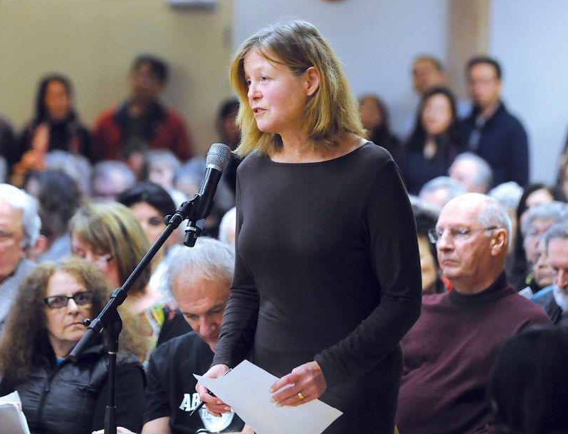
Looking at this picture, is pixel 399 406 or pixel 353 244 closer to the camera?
pixel 353 244

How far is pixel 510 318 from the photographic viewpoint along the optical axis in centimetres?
603

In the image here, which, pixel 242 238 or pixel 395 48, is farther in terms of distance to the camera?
pixel 395 48

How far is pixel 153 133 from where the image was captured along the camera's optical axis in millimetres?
15945

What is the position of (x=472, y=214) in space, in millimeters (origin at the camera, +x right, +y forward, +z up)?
(641, 6567, 10)

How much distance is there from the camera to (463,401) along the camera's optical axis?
19.6ft

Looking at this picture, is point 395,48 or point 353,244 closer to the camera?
point 353,244

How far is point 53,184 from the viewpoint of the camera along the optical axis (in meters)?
10.3

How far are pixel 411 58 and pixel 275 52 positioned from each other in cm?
1218

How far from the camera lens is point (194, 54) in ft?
56.4

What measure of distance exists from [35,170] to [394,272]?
22.7ft

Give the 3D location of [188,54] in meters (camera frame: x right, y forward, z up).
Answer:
(-0.85, 17.17, 1.45)

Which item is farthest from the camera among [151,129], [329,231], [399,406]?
[151,129]

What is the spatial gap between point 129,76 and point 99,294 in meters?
10.8

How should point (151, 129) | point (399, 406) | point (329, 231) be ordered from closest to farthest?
point (329, 231) → point (399, 406) → point (151, 129)

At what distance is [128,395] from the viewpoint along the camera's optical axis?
240 inches

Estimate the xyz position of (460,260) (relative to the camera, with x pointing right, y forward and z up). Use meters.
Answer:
(0.58, 6.39, -0.15)

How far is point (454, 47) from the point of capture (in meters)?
16.2

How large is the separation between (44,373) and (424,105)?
730 cm

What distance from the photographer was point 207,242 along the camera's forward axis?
20.5 feet

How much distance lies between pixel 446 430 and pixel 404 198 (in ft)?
6.02

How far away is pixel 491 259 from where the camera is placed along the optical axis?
641 cm

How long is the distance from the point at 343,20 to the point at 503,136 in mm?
3329
